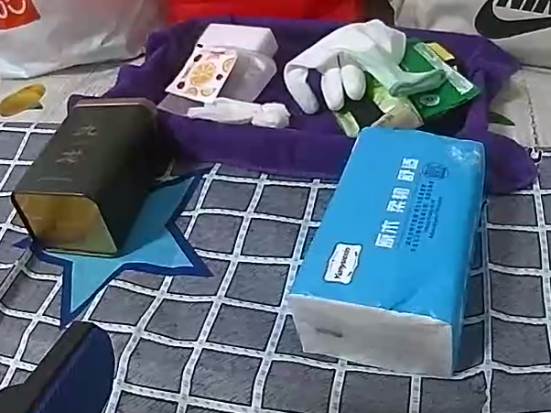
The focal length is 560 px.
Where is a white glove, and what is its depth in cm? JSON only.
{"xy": [349, 51], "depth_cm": 45.9}
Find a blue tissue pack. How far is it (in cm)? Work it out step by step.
Location: (379, 283)
Edge pixels: (312, 240), (470, 258)
Apparent size = sqrt((470 - 312)**2 + (258 - 240)**2) = 159 px
Actual size ~ 8.8 cm
Distance = focal length * actual size / apparent size = 560 * 8.8 / 159 = 31.0 cm
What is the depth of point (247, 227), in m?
0.401
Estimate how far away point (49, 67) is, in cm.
60.7
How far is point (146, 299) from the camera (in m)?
0.352
